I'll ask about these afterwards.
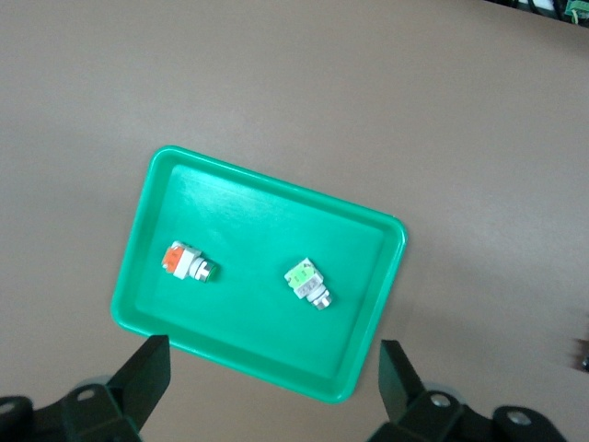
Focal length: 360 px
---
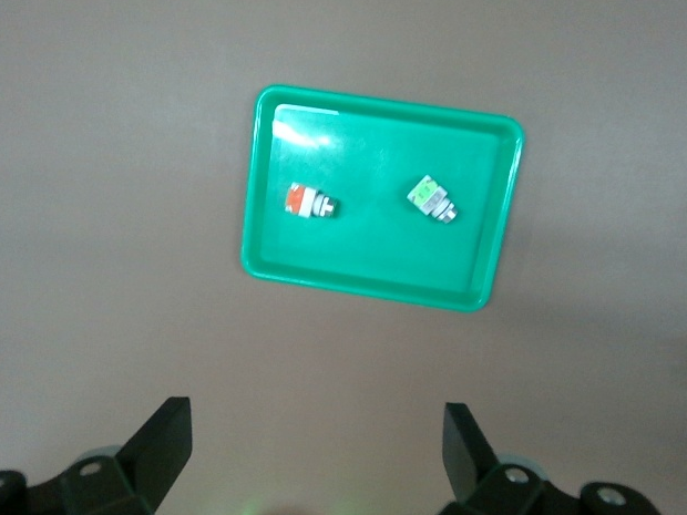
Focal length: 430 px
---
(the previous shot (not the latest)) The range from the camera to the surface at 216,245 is 47.8 cm.
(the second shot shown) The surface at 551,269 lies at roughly 57.9 cm from the camera.
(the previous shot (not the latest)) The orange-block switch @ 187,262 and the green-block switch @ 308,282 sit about 15.6 cm from each other.
